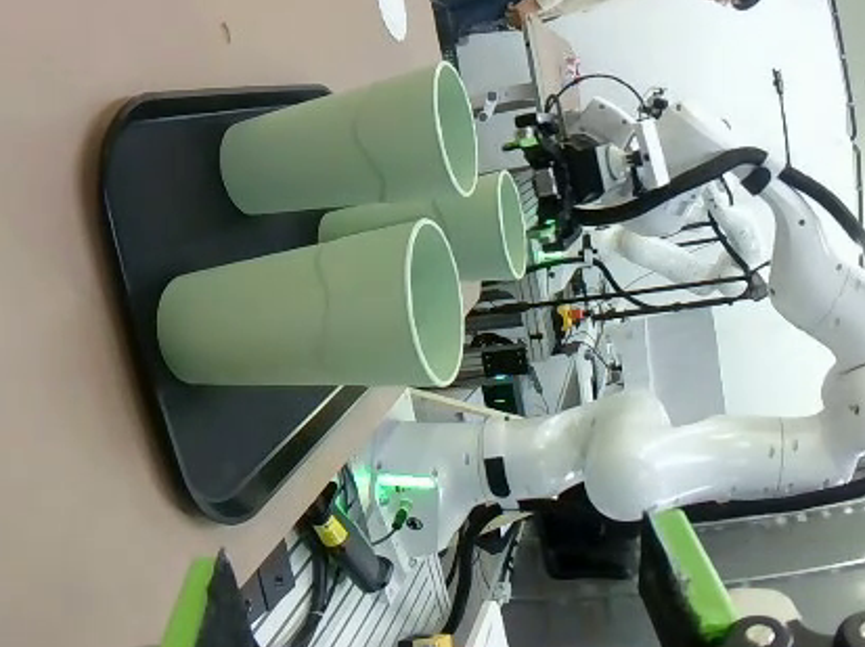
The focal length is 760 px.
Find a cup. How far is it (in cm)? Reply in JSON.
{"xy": [394, 141], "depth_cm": 42.2}
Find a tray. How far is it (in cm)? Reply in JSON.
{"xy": [233, 440], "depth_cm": 46.1}
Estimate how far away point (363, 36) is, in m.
0.774
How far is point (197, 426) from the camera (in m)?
0.425
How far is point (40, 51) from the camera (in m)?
0.329
